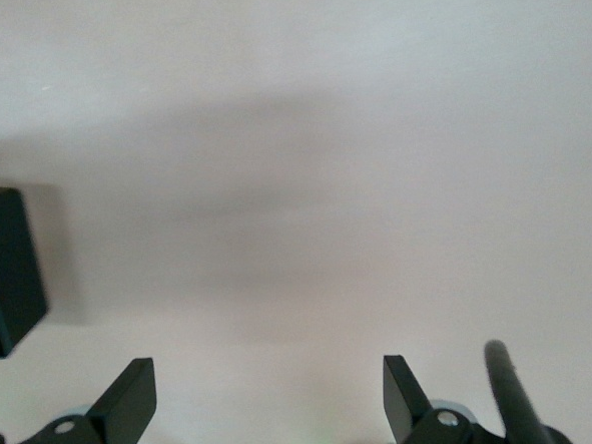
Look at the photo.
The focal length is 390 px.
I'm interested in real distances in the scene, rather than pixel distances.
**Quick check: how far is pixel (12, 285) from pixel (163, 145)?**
Close to 0.311 meters.

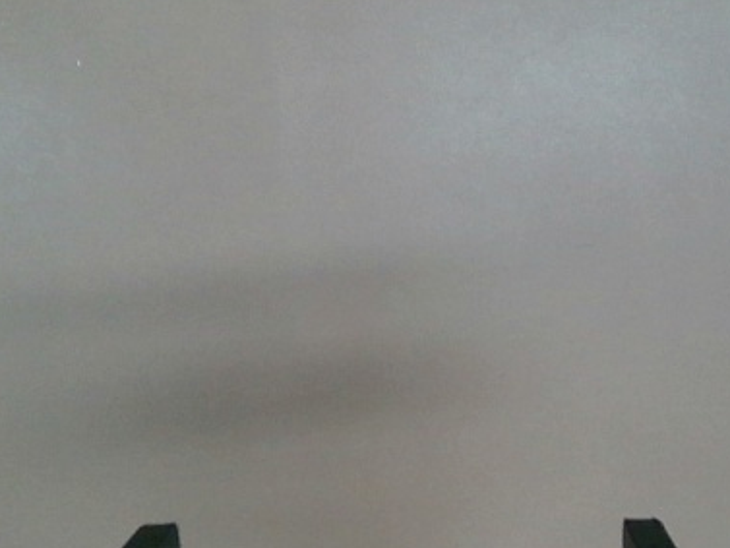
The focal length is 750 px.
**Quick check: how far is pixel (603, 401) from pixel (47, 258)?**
Close to 0.481 meters.

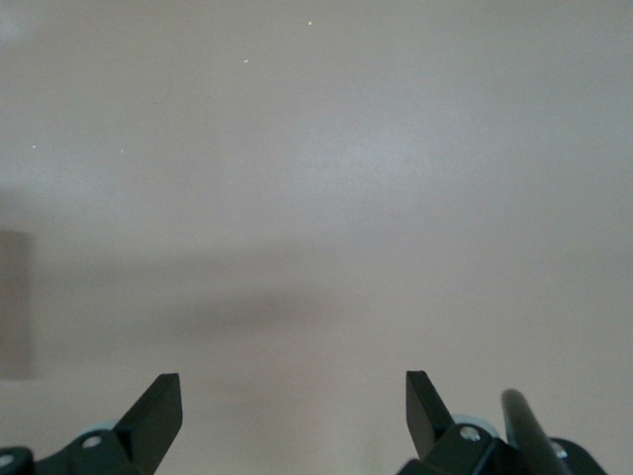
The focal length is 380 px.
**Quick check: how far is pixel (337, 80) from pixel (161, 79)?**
Close to 0.274 meters.

